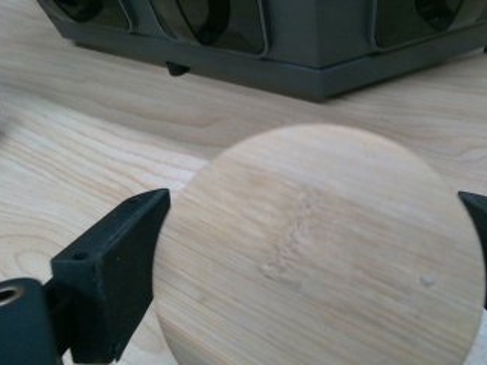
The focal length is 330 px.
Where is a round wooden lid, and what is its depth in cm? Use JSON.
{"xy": [318, 268], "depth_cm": 6.6}
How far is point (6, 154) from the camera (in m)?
0.227
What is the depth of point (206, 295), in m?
0.066
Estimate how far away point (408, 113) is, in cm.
20.3
